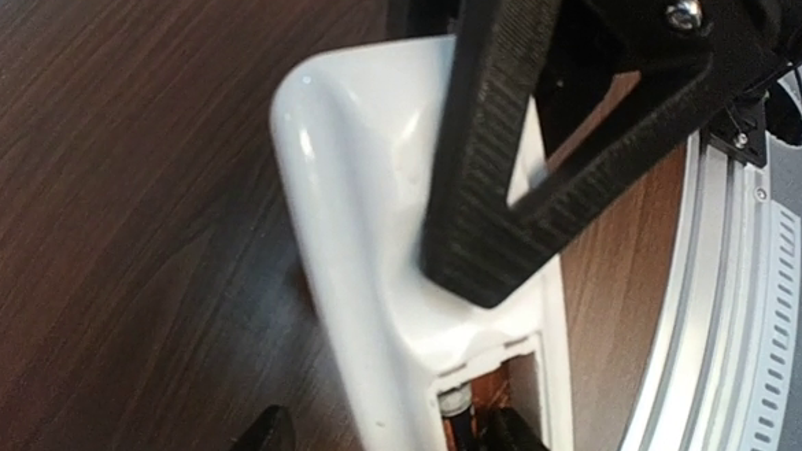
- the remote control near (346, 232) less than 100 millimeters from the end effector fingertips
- Yes
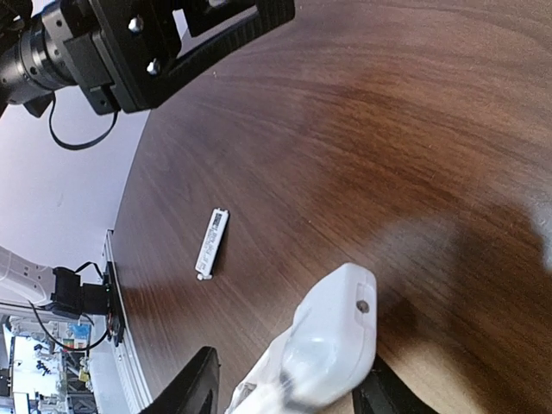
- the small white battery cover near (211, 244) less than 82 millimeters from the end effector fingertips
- No
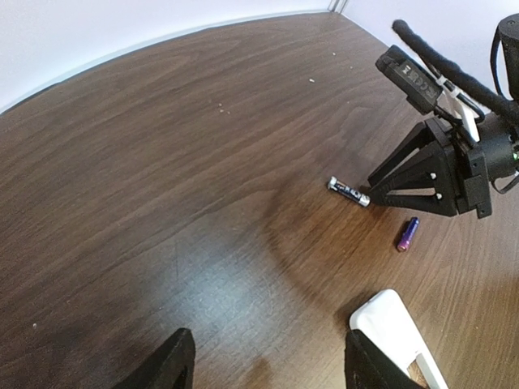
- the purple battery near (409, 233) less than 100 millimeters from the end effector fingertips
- No
